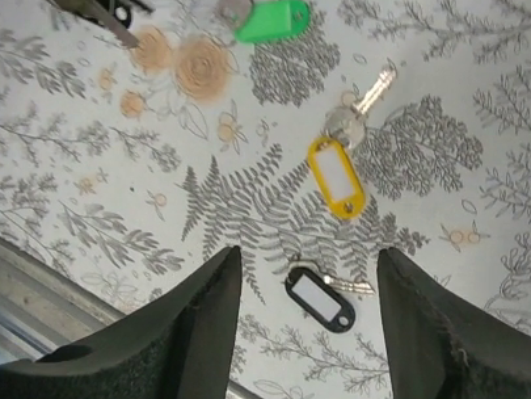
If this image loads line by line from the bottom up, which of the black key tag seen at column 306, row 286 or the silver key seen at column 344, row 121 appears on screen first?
The black key tag.
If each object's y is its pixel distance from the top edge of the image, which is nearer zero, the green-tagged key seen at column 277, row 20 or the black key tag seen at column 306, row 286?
The green-tagged key.
